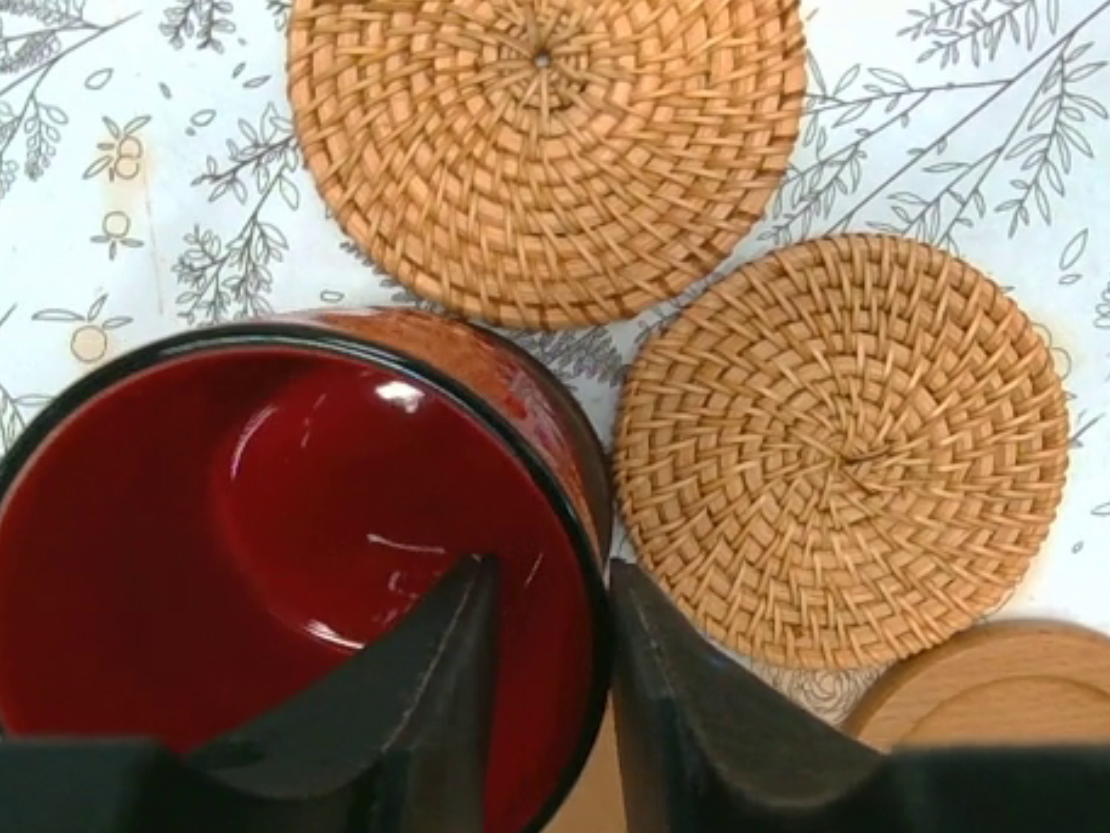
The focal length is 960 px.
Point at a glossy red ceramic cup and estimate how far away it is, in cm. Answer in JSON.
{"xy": [227, 511], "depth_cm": 18.3}
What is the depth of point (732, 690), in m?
0.091
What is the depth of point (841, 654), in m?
0.219
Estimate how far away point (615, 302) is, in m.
0.205
